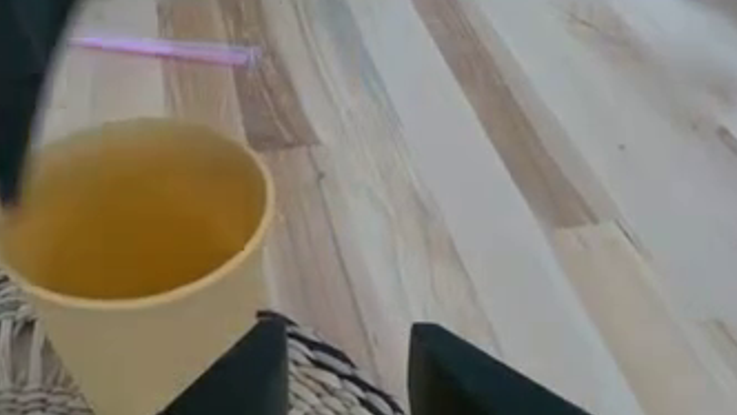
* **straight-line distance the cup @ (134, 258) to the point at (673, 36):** 15 in.
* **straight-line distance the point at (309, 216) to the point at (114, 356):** 7 in.
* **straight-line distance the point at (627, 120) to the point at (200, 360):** 12 in.
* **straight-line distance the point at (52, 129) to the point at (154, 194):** 8 in.
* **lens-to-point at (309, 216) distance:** 14 in.
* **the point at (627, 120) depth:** 16 in.
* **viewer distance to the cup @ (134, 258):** 9 in.
